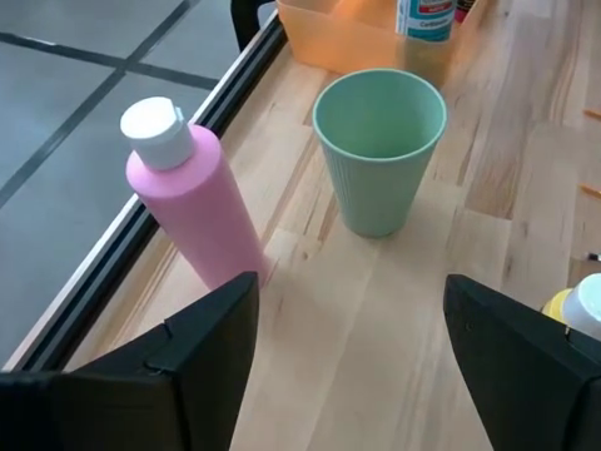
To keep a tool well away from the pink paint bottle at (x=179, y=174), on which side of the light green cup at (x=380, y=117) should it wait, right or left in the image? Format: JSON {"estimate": "right"}
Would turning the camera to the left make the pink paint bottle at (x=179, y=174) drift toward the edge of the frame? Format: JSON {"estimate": "no"}
